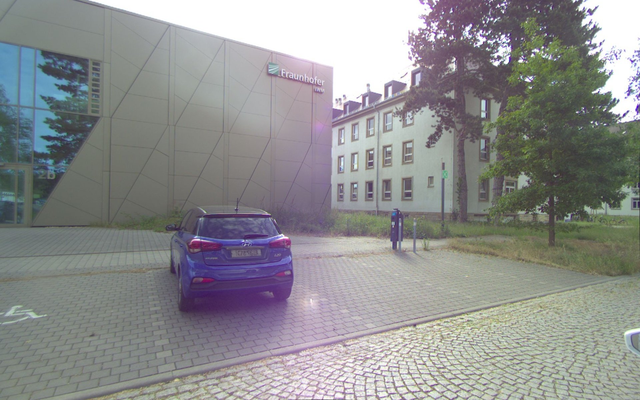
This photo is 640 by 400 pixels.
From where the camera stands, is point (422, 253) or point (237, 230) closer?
point (237, 230)

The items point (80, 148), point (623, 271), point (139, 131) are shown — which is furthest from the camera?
point (139, 131)

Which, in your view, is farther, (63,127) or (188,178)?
(63,127)

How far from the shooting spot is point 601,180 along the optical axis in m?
11.6

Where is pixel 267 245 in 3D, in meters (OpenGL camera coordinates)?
(-0.82, -0.61, -4.88)

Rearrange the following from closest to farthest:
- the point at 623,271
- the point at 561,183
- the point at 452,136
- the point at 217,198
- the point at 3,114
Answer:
1. the point at 623,271
2. the point at 561,183
3. the point at 217,198
4. the point at 452,136
5. the point at 3,114

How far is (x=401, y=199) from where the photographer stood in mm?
32327

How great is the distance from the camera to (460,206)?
23.6 meters

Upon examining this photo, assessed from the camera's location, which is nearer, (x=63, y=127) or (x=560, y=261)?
(x=560, y=261)

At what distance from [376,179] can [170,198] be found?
922 inches

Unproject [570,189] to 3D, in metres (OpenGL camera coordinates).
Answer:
(7.95, 0.40, -10.52)

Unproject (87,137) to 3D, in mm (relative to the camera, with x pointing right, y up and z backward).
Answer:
(-10686, 2844, -14897)

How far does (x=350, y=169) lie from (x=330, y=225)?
2519 cm

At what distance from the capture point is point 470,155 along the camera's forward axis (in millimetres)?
28625

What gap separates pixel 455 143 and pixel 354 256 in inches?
688

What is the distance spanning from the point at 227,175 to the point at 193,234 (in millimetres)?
13872

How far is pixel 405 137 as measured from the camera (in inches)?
1258

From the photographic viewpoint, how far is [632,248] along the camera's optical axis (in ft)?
34.1

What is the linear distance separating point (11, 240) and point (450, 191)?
1052 inches

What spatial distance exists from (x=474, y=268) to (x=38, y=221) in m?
17.1

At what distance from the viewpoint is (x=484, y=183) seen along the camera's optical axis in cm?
2990

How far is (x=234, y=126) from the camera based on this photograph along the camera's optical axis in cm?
1833

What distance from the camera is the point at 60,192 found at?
568 inches
